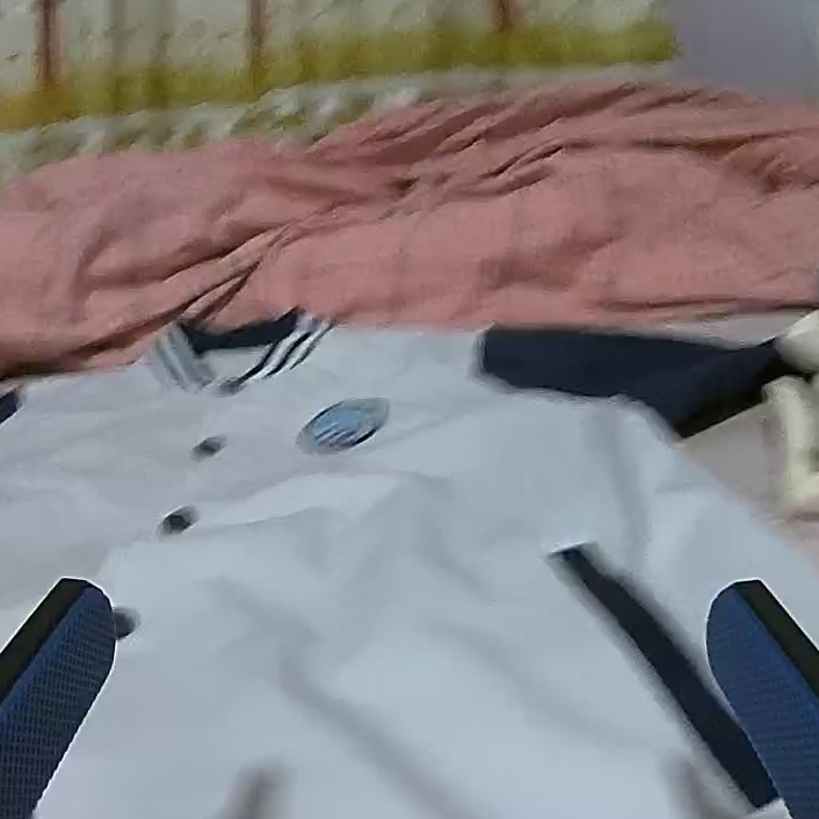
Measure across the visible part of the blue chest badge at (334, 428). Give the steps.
True size ≈ 6.2 cm
Endpoints: (299, 437), (387, 415)
Size in the image = √((387 − 299)² + (437 − 415)²) = 91 px
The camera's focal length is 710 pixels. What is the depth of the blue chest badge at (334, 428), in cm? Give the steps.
Depth = focal length × true size ÷ size in the image = 710 × 6.2 ÷ 91 = 48.4 cm
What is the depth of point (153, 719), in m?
0.198
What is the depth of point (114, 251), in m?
0.729
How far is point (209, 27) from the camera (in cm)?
123.1
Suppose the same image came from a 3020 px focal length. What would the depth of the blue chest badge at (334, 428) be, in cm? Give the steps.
Depth = focal length × true size ÷ size in the image = 3020 × 6.2 ÷ 91 = 205.8 cm
